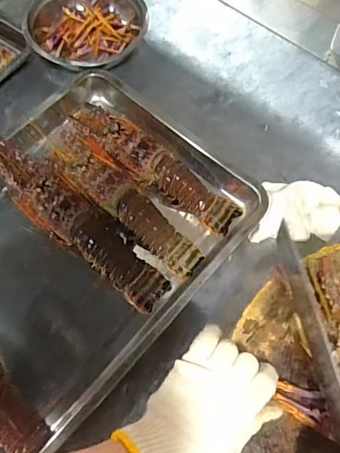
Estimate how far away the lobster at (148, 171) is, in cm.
70.5
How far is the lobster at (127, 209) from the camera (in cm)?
68.3
